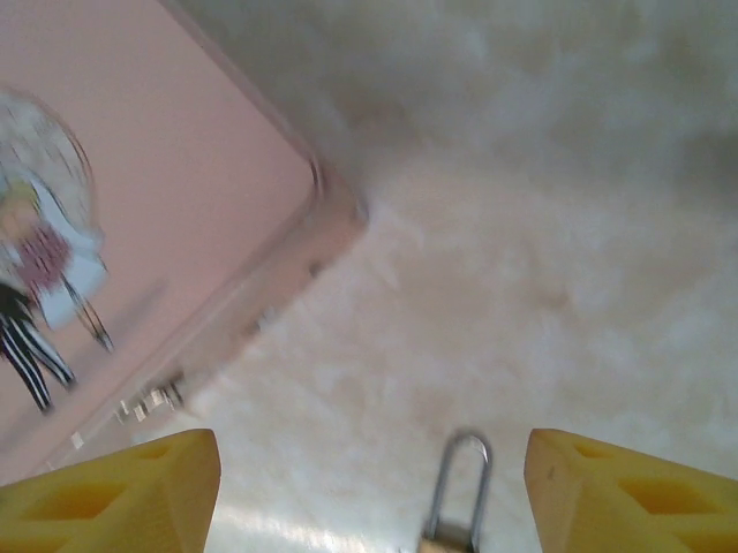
Is the tool tip left of the brass padlock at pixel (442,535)? Format: JSON
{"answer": true}
